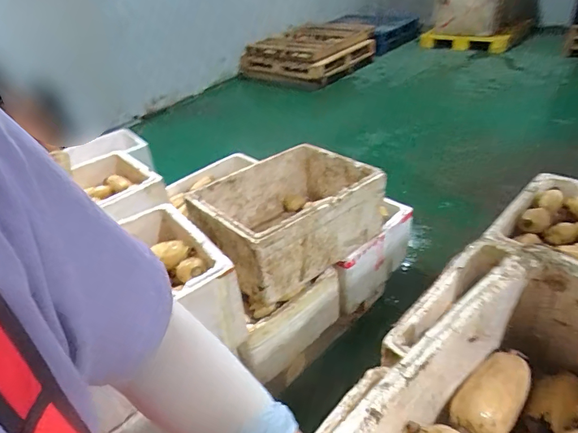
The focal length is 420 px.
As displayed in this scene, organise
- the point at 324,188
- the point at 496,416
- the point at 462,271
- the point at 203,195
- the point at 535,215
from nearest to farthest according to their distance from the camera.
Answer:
the point at 496,416, the point at 462,271, the point at 535,215, the point at 203,195, the point at 324,188

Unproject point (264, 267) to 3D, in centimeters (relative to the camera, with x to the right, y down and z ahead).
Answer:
(-7.2, 15.4, 125.2)

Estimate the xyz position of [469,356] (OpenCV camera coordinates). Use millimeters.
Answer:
(261, 203, 605)

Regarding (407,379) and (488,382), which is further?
(488,382)

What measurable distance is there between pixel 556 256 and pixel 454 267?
42.1cm

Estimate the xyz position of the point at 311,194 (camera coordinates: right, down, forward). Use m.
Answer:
(0.097, -0.094, 1.806)

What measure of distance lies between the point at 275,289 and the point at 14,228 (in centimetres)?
119.5

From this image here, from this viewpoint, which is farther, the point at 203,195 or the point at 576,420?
the point at 203,195

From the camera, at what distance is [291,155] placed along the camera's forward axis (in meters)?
1.732

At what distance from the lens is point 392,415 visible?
52.7 centimetres

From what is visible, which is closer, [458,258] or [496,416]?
[496,416]

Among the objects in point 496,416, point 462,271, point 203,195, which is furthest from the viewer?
point 203,195

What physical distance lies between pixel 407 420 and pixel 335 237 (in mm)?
922

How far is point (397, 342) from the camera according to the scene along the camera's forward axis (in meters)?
0.862

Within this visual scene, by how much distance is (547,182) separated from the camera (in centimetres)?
137.1

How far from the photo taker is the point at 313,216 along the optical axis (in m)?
1.327

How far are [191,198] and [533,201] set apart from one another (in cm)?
111.2

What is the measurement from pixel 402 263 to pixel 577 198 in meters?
0.892

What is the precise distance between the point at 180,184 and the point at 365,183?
3.528ft

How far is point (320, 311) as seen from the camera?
156.7 cm

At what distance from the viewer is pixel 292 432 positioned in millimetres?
369

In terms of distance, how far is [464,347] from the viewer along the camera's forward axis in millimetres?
579

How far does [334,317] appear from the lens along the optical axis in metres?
1.639
